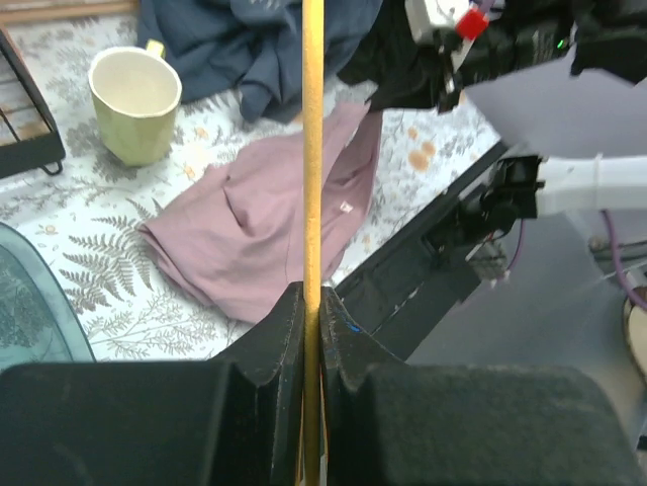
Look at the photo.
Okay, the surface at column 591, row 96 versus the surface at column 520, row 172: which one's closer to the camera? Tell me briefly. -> Going with the surface at column 520, row 172.
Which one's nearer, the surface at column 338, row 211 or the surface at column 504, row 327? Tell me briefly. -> The surface at column 338, row 211, it seems.
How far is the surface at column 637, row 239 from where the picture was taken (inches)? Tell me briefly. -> Looks like 28.5 inches.
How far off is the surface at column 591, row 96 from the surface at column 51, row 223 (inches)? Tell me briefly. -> That's roughly 33.3 inches.
